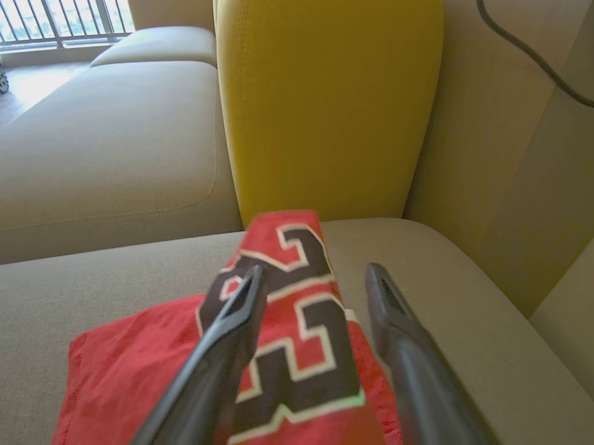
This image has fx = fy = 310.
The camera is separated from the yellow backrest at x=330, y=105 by 17.2 in.
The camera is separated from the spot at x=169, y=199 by 21.5 in.
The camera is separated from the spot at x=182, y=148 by 26.8 in.
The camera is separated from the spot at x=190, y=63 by 54.0 in.
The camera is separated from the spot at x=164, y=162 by 24.5 in.
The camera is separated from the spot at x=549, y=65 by 11.5 in.
